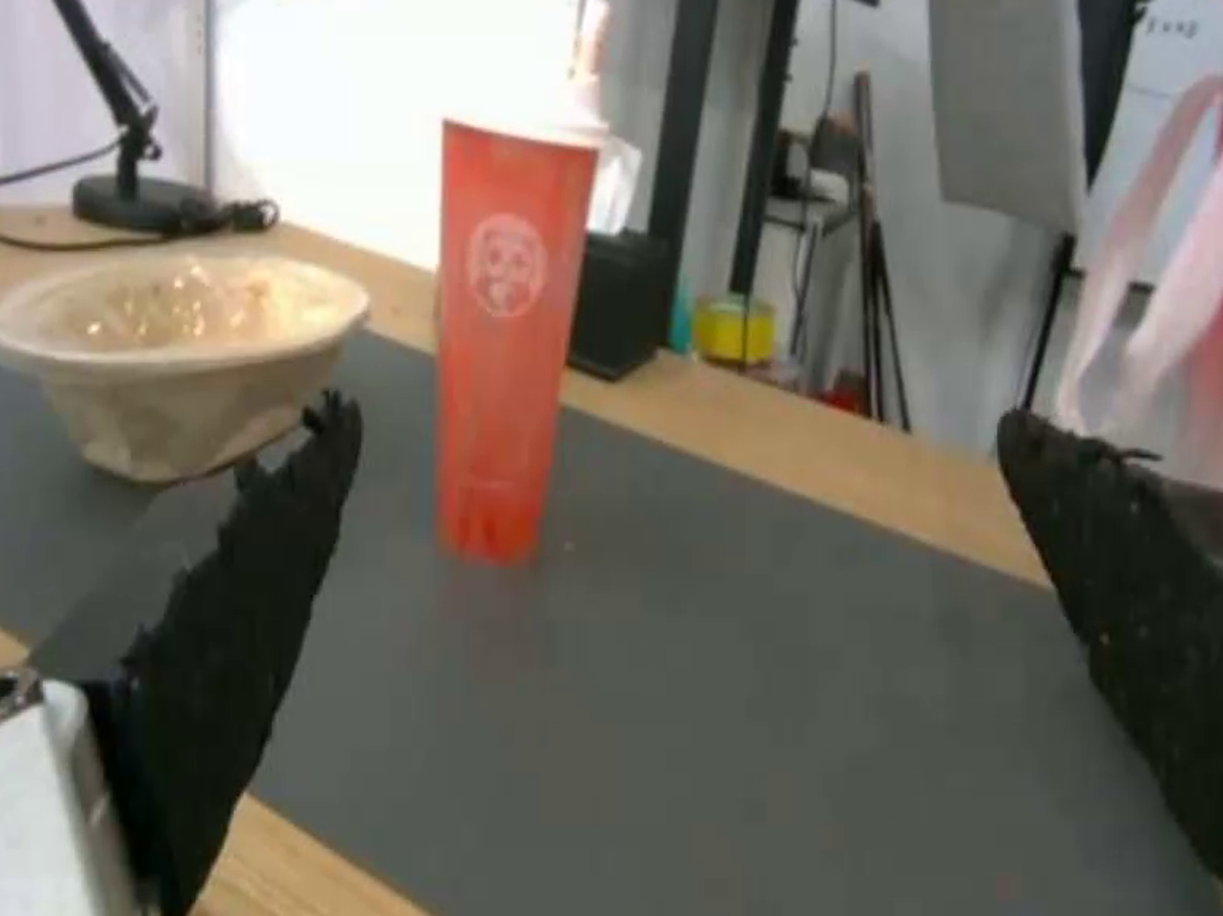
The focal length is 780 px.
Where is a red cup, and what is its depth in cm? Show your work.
Pixel: (517, 188)
Opposite edges: (439, 339), (566, 348)
Apparent size = √((566 − 439)² + (348 − 339)²) = 127 px
Real size ≈ 6.5 cm
Depth = focal length × real size / apparent size = 780 × 6.5 / 127 = 39.9 cm
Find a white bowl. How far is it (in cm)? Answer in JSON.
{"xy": [172, 363], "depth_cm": 37.1}
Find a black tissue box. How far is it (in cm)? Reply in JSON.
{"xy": [617, 320], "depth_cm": 71.6}
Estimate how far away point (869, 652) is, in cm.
46.2
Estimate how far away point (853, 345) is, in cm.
292.2
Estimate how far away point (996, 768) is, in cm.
39.7
